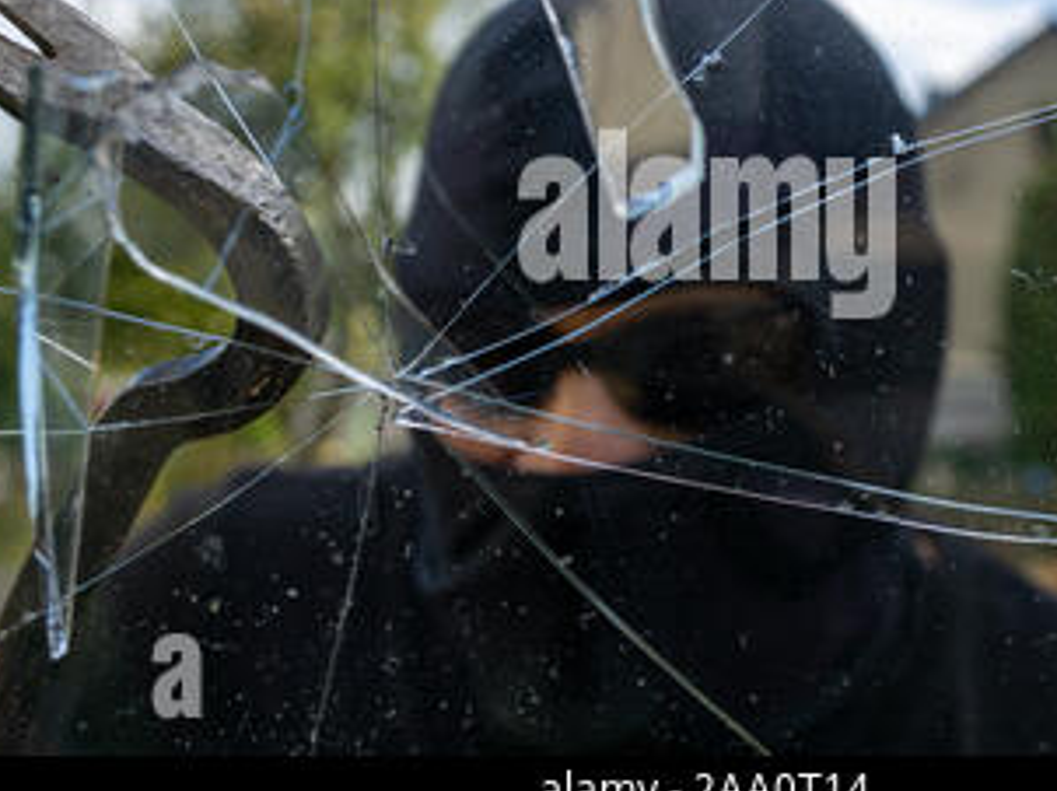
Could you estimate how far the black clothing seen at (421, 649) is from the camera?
74.8 centimetres
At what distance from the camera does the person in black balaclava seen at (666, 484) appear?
72.9 centimetres
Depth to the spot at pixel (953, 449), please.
72.9 centimetres
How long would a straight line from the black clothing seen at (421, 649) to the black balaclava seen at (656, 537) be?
10.6 centimetres
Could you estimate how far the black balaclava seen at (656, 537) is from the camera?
73.0 centimetres
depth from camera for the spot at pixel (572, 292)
73.3 centimetres
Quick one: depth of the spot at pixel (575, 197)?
73.4 centimetres
